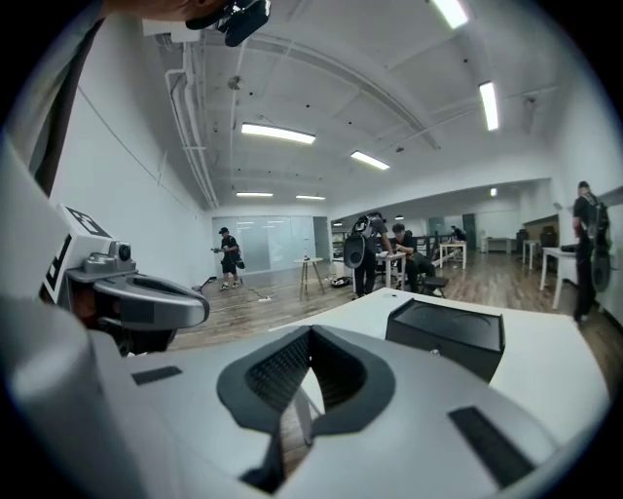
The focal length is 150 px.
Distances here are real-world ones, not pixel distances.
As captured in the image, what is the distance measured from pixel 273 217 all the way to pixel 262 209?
54.2 cm

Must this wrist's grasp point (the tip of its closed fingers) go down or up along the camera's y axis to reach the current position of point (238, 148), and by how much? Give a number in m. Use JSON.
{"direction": "up", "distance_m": 2.728}

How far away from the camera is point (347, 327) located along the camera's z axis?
1.341 ft

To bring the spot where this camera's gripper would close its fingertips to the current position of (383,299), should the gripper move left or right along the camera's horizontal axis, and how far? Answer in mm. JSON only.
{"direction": "right", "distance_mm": 303}

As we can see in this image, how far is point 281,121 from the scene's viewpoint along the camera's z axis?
2.385 meters

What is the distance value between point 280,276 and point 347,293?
2635 millimetres

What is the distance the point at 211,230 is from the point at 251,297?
139.34 inches

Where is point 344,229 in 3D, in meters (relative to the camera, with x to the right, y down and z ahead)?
(1.243, -0.940, 5.801)

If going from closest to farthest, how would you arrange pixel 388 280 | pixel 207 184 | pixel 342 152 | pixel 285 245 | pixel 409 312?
1. pixel 409 312
2. pixel 388 280
3. pixel 207 184
4. pixel 342 152
5. pixel 285 245

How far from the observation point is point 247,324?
1.793m

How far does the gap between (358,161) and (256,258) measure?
16.433 ft

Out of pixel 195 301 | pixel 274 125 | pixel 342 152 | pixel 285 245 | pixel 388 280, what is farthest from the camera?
pixel 285 245

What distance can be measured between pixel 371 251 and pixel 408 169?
12.062 feet

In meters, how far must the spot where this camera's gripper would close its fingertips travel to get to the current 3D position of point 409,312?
0.331

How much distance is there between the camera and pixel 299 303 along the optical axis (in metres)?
2.497

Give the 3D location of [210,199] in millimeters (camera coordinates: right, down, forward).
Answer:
(-3107, -1625, 3786)

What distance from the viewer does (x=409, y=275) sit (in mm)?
2190

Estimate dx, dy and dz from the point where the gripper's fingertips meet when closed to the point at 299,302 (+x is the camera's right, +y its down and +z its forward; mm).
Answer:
(-239, 829, 2416)

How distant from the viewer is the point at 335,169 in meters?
4.714

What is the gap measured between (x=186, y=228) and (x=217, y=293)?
168.6cm

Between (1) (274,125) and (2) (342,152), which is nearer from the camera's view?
(1) (274,125)

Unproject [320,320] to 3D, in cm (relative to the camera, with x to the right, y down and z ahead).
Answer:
(2.5, 22.7, 46.9)

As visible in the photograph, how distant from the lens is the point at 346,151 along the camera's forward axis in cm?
366.0

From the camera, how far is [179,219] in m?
2.320

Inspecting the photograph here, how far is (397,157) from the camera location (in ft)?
12.022

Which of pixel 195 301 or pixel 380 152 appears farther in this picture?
pixel 380 152
